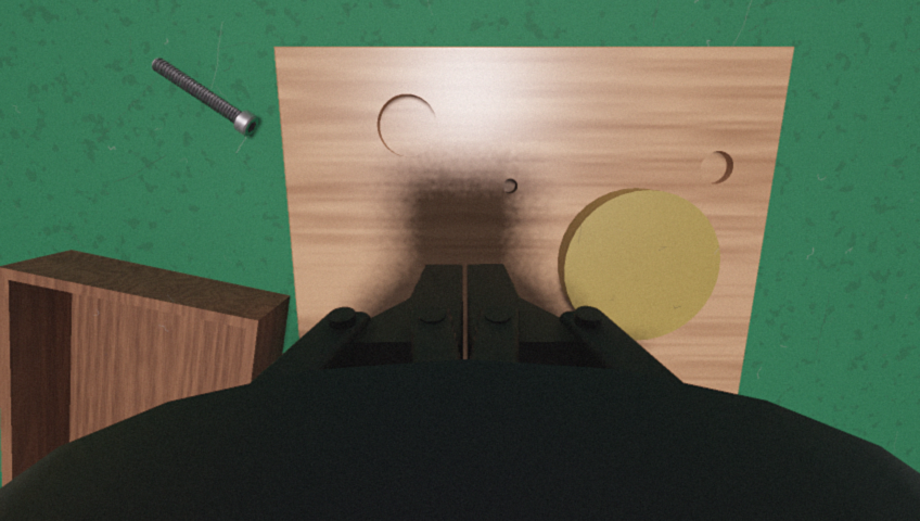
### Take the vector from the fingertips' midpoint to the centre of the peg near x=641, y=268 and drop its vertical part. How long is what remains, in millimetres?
55 mm

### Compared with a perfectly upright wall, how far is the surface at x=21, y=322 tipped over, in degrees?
0 deg

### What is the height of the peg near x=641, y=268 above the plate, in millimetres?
11 mm

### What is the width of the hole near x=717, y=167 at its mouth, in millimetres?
10 mm

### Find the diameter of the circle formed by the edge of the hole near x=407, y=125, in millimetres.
19 mm

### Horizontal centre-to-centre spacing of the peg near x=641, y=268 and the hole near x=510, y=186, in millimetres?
48 mm

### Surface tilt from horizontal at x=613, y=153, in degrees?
0 deg

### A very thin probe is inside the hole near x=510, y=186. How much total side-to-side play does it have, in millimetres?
5 mm

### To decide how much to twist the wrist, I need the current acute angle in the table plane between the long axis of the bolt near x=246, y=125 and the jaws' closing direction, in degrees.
35 deg

